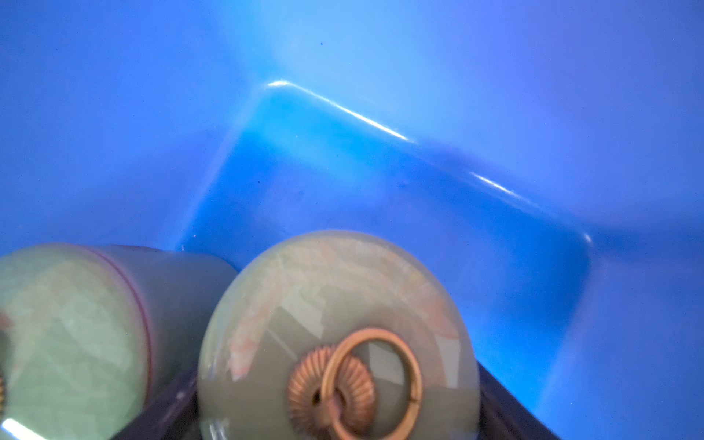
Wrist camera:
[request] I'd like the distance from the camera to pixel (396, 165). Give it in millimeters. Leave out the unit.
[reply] 164
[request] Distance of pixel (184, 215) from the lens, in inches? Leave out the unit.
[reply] 6.9
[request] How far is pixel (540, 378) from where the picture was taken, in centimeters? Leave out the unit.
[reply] 13.6
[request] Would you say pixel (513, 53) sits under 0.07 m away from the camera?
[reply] Nope
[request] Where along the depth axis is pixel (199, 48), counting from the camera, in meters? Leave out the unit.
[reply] 0.146
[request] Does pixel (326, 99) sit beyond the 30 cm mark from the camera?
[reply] Nope
